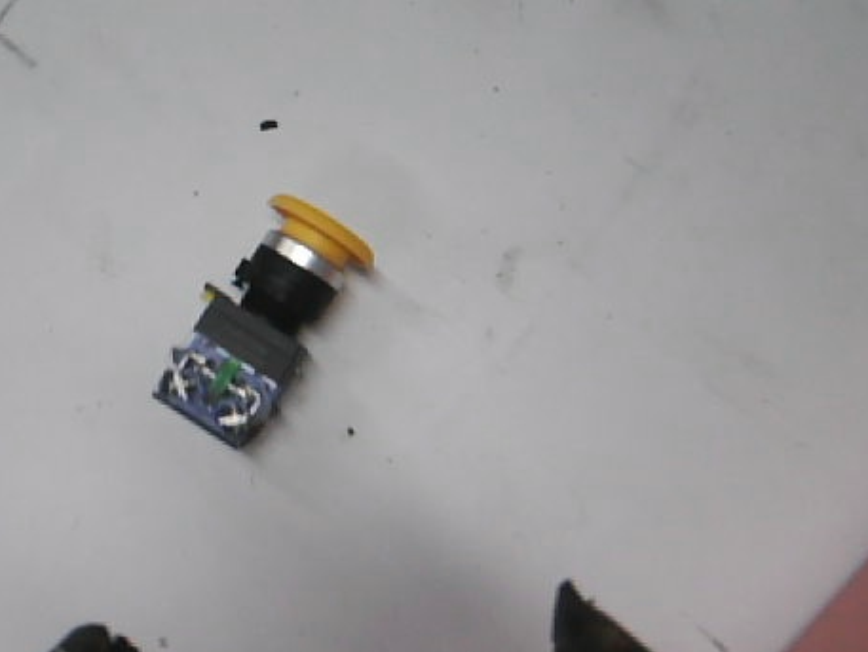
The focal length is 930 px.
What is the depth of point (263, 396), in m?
0.287
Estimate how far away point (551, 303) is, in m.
0.314
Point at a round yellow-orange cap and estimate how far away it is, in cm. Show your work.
Pixel: (304, 221)
Edge pixels: (270, 201), (372, 266)
Apparent span = sqrt((372 - 270)^2 + (266 - 201)^2) = 121 px
Physical span: about 3.7 cm
Distance from the camera = focal length * physical span / apparent span = 930 * 3.7 / 121 = 28.4 cm
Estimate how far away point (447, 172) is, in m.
0.314
